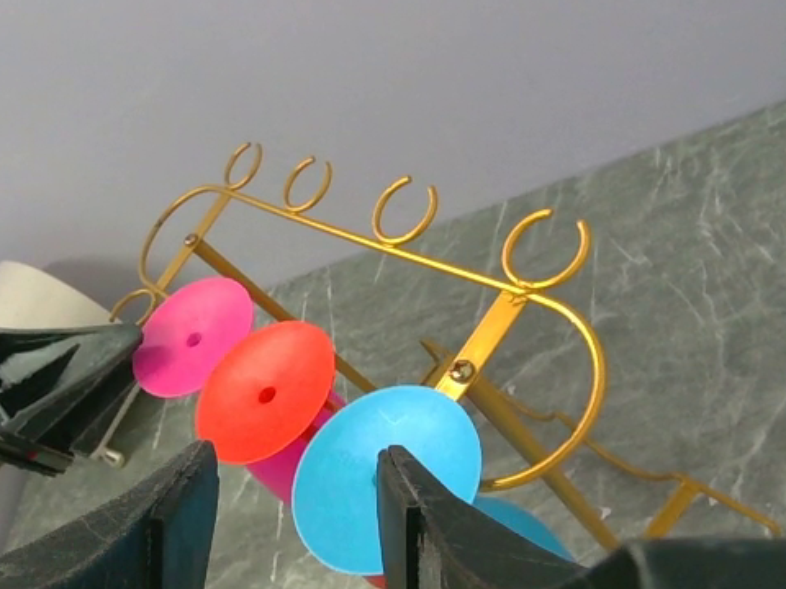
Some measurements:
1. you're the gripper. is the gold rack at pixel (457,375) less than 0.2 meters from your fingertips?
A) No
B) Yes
B) Yes
